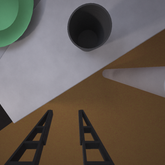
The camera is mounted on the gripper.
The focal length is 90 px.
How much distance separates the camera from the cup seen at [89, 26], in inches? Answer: 9.3 in.
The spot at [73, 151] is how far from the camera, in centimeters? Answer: 114.2 cm.
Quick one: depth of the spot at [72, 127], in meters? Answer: 1.102 m.
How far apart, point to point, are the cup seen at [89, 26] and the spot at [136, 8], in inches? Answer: 4.9 in.
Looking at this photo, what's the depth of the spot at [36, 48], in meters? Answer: 0.258 m.
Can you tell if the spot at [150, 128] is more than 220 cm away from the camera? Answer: Nope.
